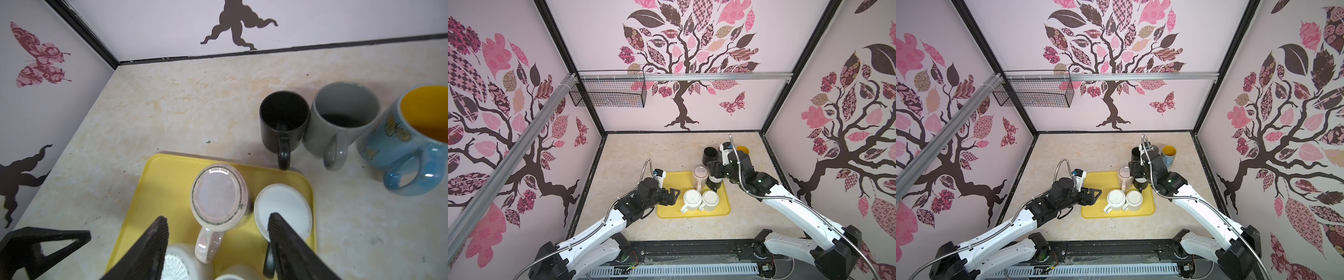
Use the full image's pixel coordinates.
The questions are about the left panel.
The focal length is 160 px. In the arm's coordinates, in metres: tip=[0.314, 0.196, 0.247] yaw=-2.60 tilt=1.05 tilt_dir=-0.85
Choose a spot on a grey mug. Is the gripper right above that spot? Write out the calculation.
Grey mug: pixel (344, 109)
Going straight down, the gripper lands at: (254, 231)
Error right in the image: about 0.182 m
Error up in the image: about 0.165 m
Image right, in the arm's axes = (cos(yaw), sin(yaw)) = (cos(-2.60), sin(-2.60)) = (-0.857, -0.516)
Image up, in the arm's axes = (-sin(yaw), cos(yaw)) = (0.516, -0.857)
Move = error right * image right + error up * image up = 0.182 * (-0.857, -0.516) + 0.165 * (0.516, -0.857) = (-0.071, -0.235) m
Goal = tip + move = (0.314, 0.196) + (-0.071, -0.235) = (0.243, -0.039) m
Length of the move = sqrt((-0.071)^2 + (-0.235)^2) = 0.245 m
Lined up (within 0.02 m)? 0.245 >= 0.02, so no
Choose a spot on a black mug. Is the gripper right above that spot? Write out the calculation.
Black mug: pixel (283, 116)
Going straight down, the gripper lands at: (254, 231)
Error right in the image: about 0.091 m
Error up in the image: about 0.195 m
Image right, in the arm's axes = (cos(yaw), sin(yaw)) = (cos(-2.60), sin(-2.60)) = (-0.857, -0.516)
Image up, in the arm's axes = (-sin(yaw), cos(yaw)) = (0.516, -0.857)
Move = error right * image right + error up * image up = 0.091 * (-0.857, -0.516) + 0.195 * (0.516, -0.857) = (0.023, -0.214) m
Goal = tip + move = (0.314, 0.196) + (0.023, -0.214) = (0.337, -0.018) m
Length of the move = sqrt(0.023^2 + (-0.214)^2) = 0.215 m
Lined up (within 0.02 m)? 0.215 >= 0.02, so no
